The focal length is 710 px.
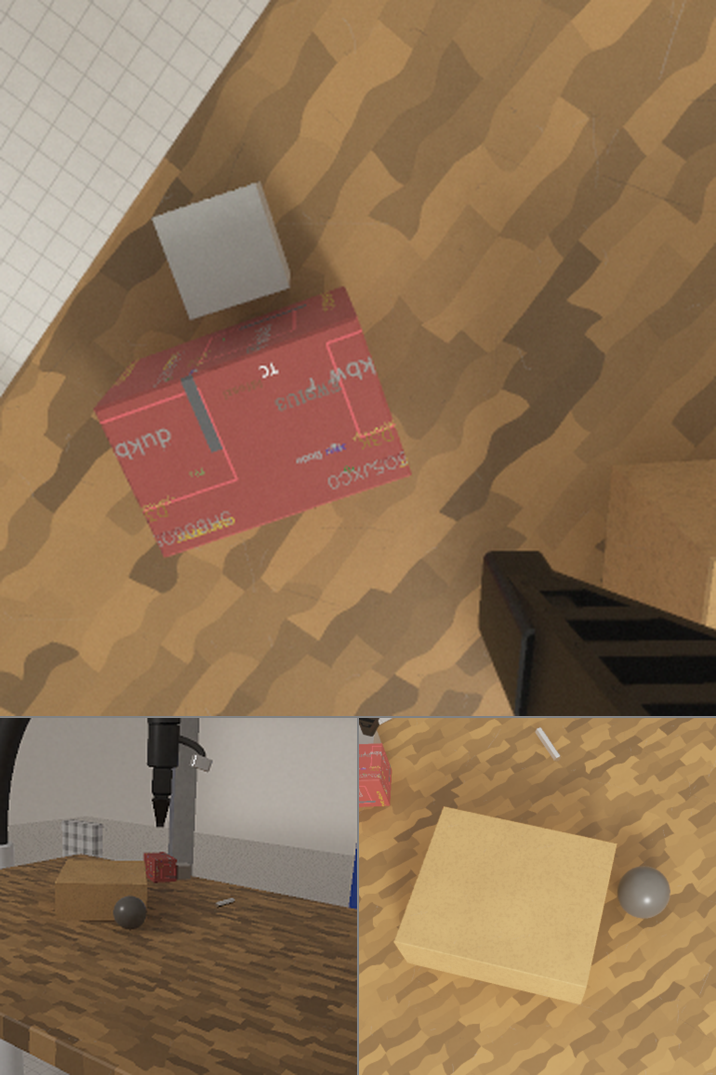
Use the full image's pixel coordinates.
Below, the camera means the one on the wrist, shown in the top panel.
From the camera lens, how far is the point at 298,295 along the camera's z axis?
0.695ft

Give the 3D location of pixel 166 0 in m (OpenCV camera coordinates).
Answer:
(-0.226, -0.418, 0.826)

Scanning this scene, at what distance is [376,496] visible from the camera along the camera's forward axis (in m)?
0.232

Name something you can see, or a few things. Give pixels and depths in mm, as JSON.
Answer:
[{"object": "box", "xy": [253, 424], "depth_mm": 174}, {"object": "cube", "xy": [224, 251], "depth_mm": 179}]

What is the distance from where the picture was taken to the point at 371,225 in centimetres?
20.8

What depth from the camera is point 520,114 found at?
20.4 centimetres

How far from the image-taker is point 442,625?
0.809ft

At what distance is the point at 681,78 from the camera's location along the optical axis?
0.206m

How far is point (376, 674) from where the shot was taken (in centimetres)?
25.0

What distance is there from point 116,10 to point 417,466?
0.800 metres

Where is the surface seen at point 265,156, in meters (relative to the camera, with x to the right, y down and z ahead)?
(-0.027, -0.057, 0.201)

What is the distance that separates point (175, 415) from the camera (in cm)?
17.1
